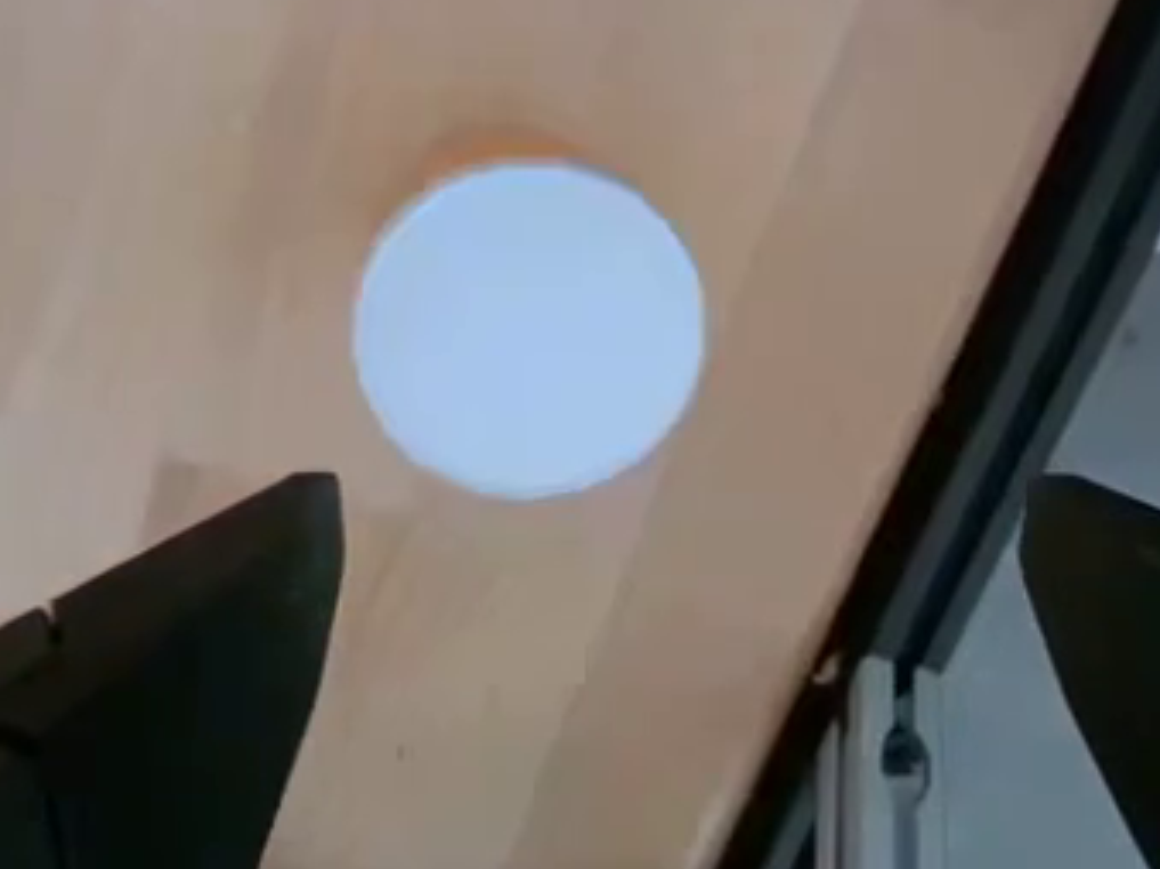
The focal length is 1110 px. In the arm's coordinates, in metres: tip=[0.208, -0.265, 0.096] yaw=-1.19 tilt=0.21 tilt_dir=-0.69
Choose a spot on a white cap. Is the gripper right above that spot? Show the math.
White cap: pixel (528, 292)
Going straight down, the gripper lands at: (572, 403)
Gap right in the image ≈ -0.005 m
Gap up in the image ≈ 0.015 m
Image right, in the arm's axes = (cos(yaw), sin(yaw)) = (cos(-1.19), sin(-1.19)) = (0.372, -0.928)
Image up, in the arm's axes = (-sin(yaw), cos(yaw)) = (0.928, 0.372)
Move = gap right × image right + gap up × image up = -0.005 × (0.372, -0.928) + 0.015 × (0.928, 0.372) = (0.012, 0.010) m
New position = tip + move = (0.208, -0.265) + (0.012, 0.010) = (0.220, -0.255) m
Distance to move = √(0.012² + 0.010²) = 0.016 m
Lined up (within 0.02 m)? 0.016 < 0.02, so yes
